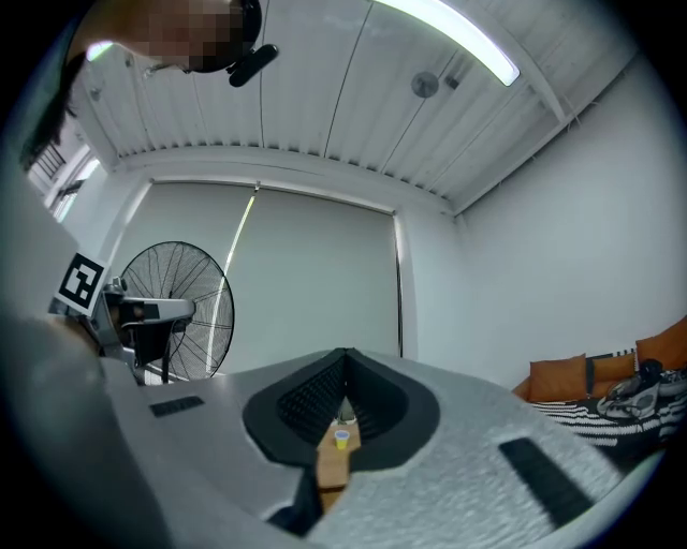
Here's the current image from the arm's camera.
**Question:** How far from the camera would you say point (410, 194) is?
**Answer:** About 188.3 cm

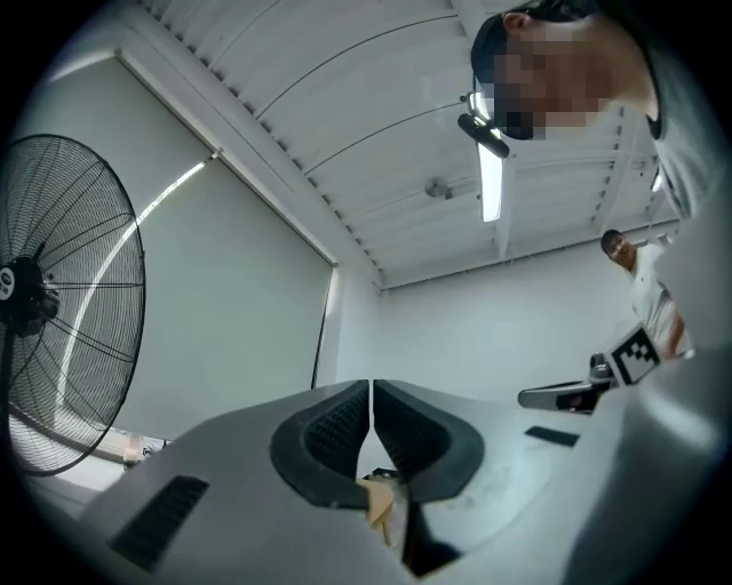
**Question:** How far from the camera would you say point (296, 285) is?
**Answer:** About 163.1 cm

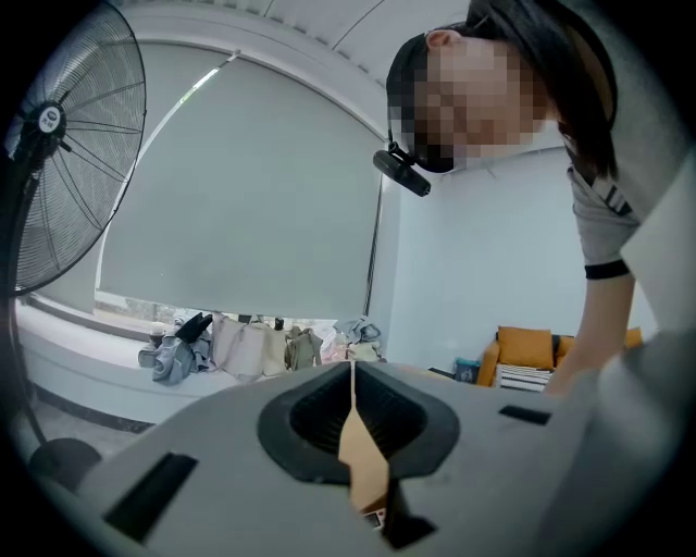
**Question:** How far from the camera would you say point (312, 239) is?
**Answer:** About 106.0 cm

